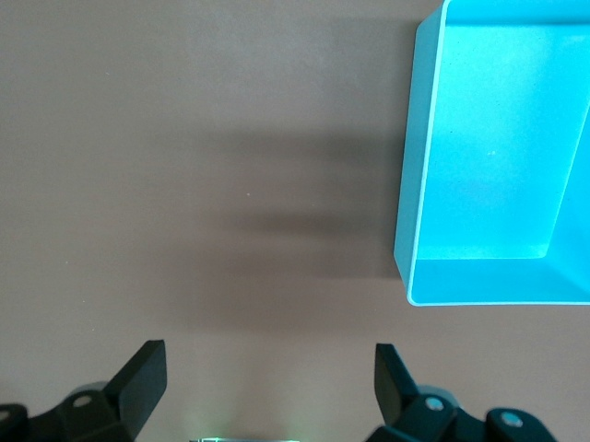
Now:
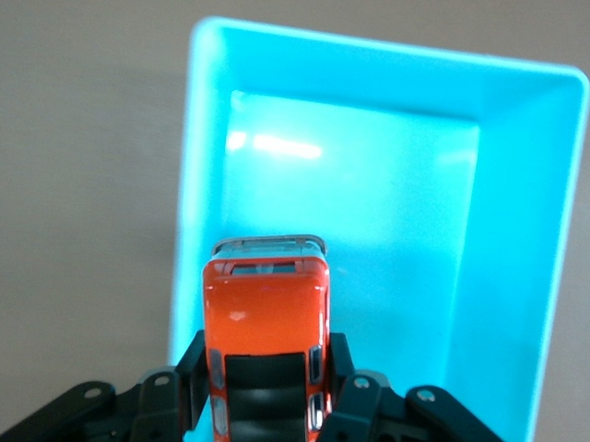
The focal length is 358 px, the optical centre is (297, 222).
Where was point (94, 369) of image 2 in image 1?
[330, 234]
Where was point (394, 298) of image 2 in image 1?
[529, 168]
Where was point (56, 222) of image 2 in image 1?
[300, 141]
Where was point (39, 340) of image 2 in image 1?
[295, 219]
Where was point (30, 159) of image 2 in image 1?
[280, 100]
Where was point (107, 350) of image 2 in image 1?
[337, 221]
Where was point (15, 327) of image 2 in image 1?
[280, 212]
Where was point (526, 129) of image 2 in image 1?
out of view
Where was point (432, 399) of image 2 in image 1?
on the gripper
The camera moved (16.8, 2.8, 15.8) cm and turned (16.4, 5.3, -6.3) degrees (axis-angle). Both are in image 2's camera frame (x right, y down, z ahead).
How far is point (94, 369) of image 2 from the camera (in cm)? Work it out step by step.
Same point in image 1: (330, 234)
Lens distortion: small
Without the rotation = (330, 234) rotated by (-16.4, -5.3, 6.3) degrees = (290, 342)
Shift in x = 290 - 94 = 196 px
Pixels from centre = 290 - 297 = -7 px
Depth = (focal length * move right - pixels from centre * move ahead) / shift = (358 * 16.8 - (-7) * 15.8) / 196 = (6014.4 - (-110.6)) / 196 = 6125 / 196 = 31.2 cm
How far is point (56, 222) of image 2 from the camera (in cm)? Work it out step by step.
Same point in image 1: (300, 141)
Lens distortion: small
Without the rotation = (300, 141) rotated by (-16.4, -5.3, 6.3) degrees = (270, 244)
Shift in x = 270 - 56 = 214 px
Pixels from centre = 270 - 297 = -27 px
Depth = (focal length * move right - pixels from centre * move ahead) / shift = (358 * 16.8 - (-27) * 15.8) / 214 = (6014.4 - (-426.6)) / 214 = 6441 / 214 = 30.1 cm
